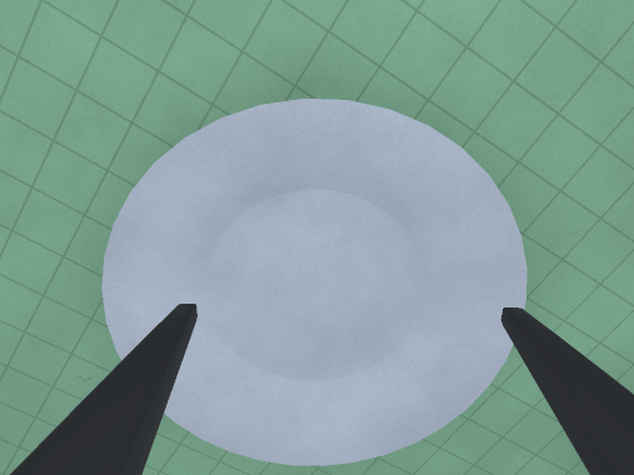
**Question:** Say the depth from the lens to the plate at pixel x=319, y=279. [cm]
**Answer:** 17.0 centimeters

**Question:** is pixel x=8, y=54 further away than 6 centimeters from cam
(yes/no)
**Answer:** yes

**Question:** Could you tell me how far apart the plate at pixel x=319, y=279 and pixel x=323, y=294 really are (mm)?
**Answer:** 6 millimeters

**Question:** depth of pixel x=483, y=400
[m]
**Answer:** 0.201 meters

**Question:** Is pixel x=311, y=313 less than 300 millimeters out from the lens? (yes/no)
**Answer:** yes

